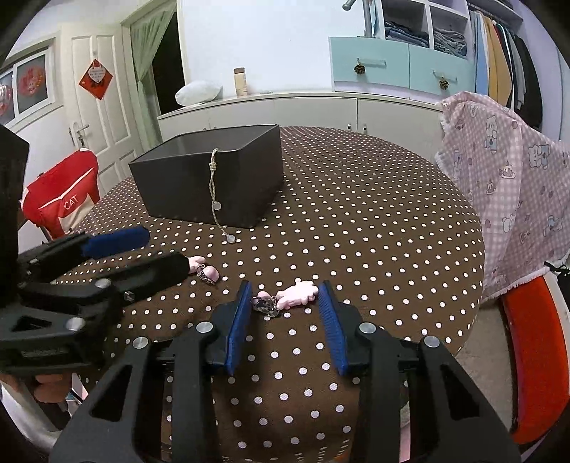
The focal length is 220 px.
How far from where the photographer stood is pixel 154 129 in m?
1.918

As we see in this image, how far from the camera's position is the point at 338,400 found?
7.7cm

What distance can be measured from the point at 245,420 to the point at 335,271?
0.105m

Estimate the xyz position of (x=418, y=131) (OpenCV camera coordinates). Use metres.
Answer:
(0.587, -0.444, 0.760)

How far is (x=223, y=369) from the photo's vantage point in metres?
0.063

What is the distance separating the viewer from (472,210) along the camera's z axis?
0.174 metres

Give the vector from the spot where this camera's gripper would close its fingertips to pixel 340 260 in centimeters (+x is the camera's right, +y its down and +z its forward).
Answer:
(3.7, -1.7, 1.8)

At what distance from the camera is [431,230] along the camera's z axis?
0.158m

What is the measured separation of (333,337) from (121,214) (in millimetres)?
287

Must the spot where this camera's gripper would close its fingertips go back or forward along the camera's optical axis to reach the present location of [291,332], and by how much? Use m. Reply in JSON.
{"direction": "back", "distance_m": 0.020}

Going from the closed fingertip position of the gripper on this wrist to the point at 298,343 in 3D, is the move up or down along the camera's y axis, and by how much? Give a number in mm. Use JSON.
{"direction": "down", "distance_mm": 21}

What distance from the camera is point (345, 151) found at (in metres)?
0.318

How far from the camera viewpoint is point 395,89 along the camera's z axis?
2.489 feet

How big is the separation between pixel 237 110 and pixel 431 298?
109.6cm

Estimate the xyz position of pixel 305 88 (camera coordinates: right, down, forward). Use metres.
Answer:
(0.133, -0.907, 1.170)

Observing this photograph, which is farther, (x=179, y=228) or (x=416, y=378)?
(x=179, y=228)

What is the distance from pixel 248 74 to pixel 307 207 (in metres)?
1.456

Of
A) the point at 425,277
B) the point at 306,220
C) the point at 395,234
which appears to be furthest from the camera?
the point at 306,220

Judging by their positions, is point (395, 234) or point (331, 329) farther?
point (395, 234)

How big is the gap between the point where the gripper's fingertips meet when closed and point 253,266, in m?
0.033

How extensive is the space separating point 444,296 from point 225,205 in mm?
176

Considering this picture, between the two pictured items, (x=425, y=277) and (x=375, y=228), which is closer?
(x=425, y=277)

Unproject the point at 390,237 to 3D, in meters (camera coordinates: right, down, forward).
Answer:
(0.083, 0.004, 0.159)

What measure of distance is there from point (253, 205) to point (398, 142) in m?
0.920

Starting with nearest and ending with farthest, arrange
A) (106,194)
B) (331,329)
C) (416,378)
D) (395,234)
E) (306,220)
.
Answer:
(416,378) < (331,329) < (395,234) < (306,220) < (106,194)

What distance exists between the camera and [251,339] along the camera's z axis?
0.107m

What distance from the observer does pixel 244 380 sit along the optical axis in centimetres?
8.9
